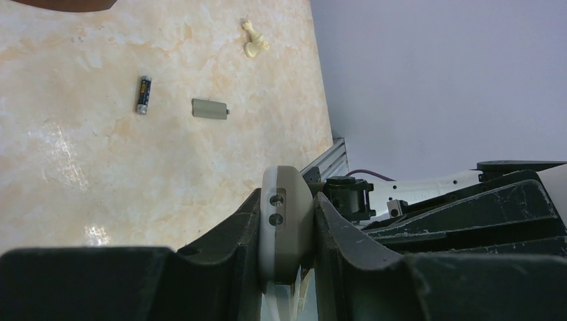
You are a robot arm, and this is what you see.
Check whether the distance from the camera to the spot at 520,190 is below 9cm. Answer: No.
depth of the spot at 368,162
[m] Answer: 0.844
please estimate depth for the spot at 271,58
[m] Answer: 0.548
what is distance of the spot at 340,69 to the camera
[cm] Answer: 78.3
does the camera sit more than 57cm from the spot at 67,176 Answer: No.
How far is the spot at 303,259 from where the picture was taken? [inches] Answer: 4.2
